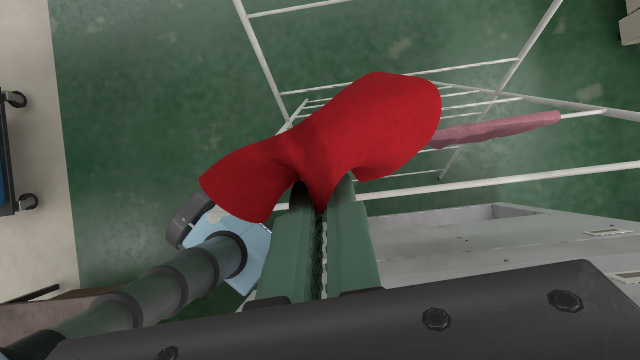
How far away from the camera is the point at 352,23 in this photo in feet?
5.334

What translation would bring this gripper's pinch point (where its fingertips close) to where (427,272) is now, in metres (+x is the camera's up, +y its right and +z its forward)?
(-0.165, 0.197, 0.444)

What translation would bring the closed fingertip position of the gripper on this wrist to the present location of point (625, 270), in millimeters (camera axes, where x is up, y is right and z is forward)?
(-130, 459, 333)

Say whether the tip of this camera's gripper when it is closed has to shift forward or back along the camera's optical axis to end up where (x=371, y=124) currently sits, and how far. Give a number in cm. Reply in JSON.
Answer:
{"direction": "back", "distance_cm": 3.1}

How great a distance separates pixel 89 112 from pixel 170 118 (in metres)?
0.462

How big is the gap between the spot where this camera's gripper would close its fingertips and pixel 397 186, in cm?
150.4

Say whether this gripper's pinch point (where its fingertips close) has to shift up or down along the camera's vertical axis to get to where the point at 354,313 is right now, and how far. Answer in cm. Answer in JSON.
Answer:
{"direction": "down", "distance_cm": 1.8}

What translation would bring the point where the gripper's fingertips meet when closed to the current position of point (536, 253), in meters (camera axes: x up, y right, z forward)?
(-0.137, 0.422, 0.478)

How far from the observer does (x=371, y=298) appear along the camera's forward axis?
6.2 centimetres

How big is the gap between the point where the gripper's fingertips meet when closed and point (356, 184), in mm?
1482

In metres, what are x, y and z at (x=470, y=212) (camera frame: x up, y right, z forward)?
(-0.149, 0.692, 1.480)

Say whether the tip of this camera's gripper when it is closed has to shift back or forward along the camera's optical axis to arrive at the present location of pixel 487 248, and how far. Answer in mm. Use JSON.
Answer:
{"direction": "forward", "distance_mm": 559}

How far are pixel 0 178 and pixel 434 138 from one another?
2.091 meters

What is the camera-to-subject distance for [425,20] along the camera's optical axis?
159.4 centimetres

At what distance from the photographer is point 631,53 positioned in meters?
1.512

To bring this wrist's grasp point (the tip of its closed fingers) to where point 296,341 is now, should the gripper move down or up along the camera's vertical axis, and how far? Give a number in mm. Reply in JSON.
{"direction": "down", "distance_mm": 22}

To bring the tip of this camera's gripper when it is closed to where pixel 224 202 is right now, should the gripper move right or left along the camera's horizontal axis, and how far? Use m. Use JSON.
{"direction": "left", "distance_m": 0.038}

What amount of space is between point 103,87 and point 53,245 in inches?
35.78

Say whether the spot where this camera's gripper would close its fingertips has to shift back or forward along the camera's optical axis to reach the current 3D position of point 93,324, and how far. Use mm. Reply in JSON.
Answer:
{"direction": "forward", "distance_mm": 441}

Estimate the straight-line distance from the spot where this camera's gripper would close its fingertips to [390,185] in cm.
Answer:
149.8
